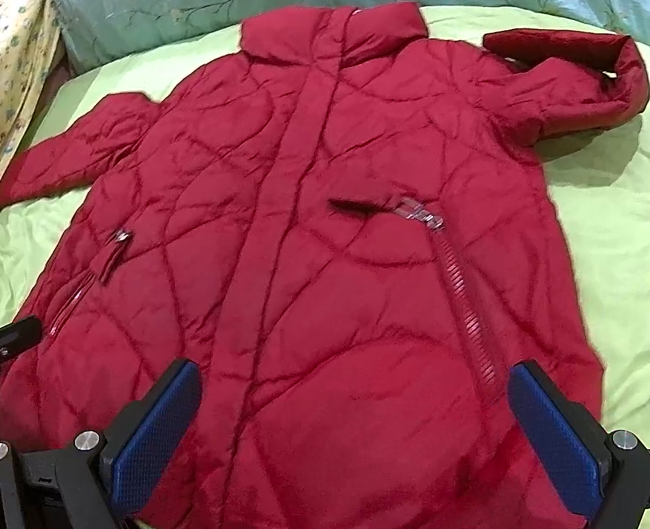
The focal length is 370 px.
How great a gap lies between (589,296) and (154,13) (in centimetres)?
80.4

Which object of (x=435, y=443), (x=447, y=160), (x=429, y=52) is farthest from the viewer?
(x=429, y=52)

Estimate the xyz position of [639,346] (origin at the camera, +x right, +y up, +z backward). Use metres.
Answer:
(0.208, -0.057, -0.178)

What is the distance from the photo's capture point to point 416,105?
35.8cm

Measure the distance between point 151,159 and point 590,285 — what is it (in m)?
0.45

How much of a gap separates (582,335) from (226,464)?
0.22 meters

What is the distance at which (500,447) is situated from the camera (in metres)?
0.15

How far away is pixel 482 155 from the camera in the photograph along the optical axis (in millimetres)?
290

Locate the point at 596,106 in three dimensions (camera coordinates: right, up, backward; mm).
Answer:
(228, 134, -232)

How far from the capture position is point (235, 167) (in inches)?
13.67

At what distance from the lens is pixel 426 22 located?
46.5cm

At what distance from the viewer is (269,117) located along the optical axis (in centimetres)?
38.7

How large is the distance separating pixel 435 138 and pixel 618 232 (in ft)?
0.61

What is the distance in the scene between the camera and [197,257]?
29.8 centimetres

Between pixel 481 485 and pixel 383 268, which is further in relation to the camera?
pixel 383 268

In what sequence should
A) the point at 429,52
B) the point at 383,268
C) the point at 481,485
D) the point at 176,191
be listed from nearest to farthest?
the point at 481,485, the point at 383,268, the point at 176,191, the point at 429,52

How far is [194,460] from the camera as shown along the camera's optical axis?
21.7 centimetres

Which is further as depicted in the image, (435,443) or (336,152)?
(336,152)

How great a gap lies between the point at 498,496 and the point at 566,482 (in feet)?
0.27

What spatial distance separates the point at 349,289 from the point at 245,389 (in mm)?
97

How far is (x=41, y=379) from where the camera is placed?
0.25 m

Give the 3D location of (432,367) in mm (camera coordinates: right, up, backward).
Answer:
(58, -57, -194)

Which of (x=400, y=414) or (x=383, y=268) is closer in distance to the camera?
(x=400, y=414)
